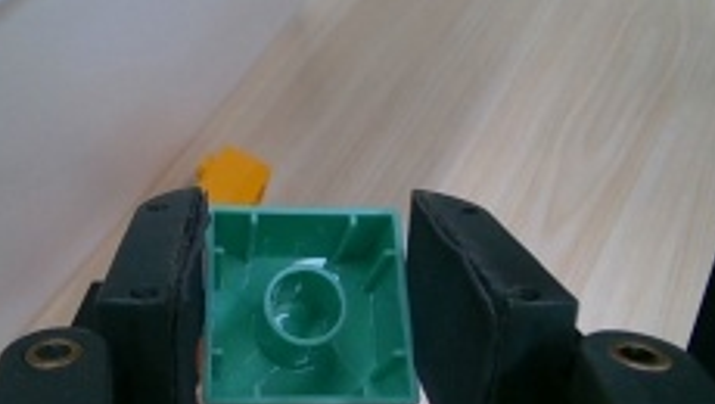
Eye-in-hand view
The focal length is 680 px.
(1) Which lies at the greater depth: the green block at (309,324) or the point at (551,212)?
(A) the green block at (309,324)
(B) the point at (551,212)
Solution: B
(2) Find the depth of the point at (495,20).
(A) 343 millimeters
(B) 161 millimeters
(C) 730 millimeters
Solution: A
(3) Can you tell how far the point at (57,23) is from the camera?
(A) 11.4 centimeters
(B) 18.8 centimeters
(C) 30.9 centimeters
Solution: A
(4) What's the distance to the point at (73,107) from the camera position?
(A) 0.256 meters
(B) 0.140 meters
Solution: B
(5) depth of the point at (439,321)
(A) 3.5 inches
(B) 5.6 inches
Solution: A
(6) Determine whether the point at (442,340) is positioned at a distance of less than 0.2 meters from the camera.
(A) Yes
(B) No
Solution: A
